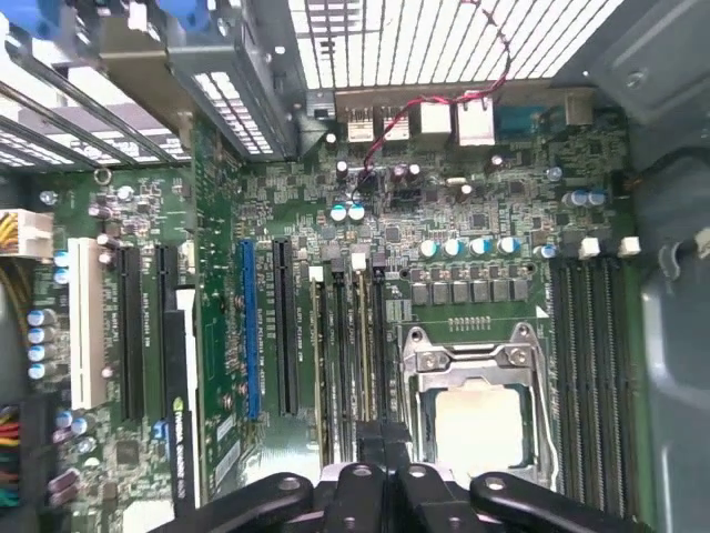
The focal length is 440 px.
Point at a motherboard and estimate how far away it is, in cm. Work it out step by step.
Location: (262, 308)
Edge pixels: (32, 330), (637, 309)
Apparent span = √((637 - 32)² + (330 - 309)²) = 605 px
Real span ≈ 31.4 cm
Distance from the camera = focal length × real span / apparent span = 440 × 31.4 / 605 = 22.8 cm
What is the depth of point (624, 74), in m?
0.171
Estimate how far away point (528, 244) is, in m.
0.231
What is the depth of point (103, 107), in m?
0.163
